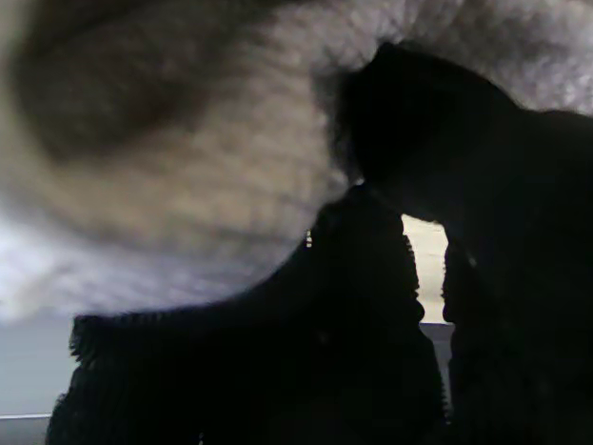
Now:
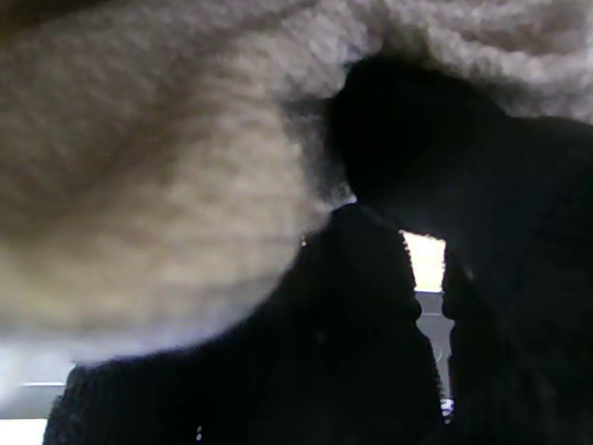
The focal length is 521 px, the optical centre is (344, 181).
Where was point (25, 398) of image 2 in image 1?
[11, 432]
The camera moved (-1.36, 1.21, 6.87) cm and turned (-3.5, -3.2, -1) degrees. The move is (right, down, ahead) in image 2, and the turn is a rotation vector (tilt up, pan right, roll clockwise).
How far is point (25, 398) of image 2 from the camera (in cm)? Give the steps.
Match in image 1: (11, 432)
Lens distortion: small
Corrected for the turn = (11, 432) rotated by (3.5, 3.2, 1) degrees = (55, 381)
Disparity in x = 55 - 25 = 30 px
Pixels from centre = 55 - 344 = -289 px
Depth = (focal length · move right - pixels from centre · move ahead) / disparity = (521 · (-1.36) - (-289) · 6.87) / 30 = (-708.56 - (-1985.43)) / 30 = 1276.87 / 30 = 42.6 cm
